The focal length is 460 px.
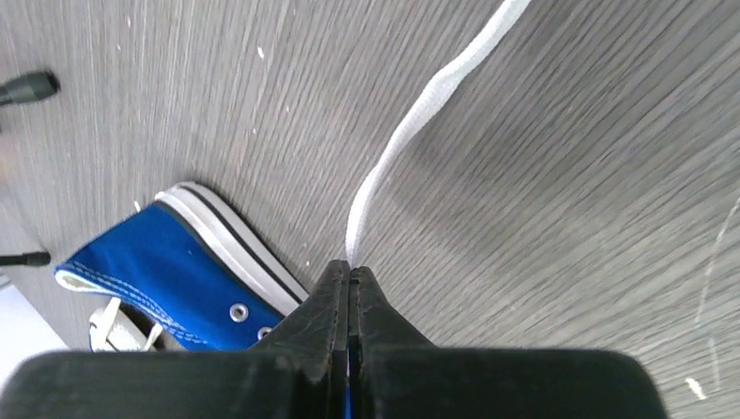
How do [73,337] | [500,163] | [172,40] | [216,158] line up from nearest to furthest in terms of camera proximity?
[500,163], [172,40], [216,158], [73,337]

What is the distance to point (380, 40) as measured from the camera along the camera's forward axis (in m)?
0.155

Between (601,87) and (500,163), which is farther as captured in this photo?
(500,163)

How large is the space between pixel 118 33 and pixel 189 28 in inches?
2.43

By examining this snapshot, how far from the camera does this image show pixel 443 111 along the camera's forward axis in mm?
154

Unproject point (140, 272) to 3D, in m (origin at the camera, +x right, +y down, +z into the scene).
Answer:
(-0.109, 0.030, 0.215)

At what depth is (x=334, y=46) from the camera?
166mm

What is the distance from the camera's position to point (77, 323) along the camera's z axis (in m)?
0.602

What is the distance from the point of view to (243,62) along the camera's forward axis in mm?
196

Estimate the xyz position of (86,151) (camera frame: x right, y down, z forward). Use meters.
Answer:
(-0.206, -0.042, 0.330)

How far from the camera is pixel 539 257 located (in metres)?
0.158

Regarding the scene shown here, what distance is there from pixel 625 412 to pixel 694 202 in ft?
0.378

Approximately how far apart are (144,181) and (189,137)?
0.077 m

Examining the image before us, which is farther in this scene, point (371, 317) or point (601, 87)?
point (601, 87)

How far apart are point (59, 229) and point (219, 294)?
1.106 ft

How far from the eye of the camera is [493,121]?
145 mm

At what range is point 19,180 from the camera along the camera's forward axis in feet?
1.492

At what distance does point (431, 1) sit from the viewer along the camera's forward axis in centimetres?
14.0

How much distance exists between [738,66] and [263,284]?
0.199m

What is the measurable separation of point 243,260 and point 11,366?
75.9 cm

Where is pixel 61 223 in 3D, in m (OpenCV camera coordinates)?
(-0.302, 0.014, 0.442)

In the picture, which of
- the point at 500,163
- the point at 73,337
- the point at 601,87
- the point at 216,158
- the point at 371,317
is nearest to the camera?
the point at 371,317

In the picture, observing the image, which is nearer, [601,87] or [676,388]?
[601,87]
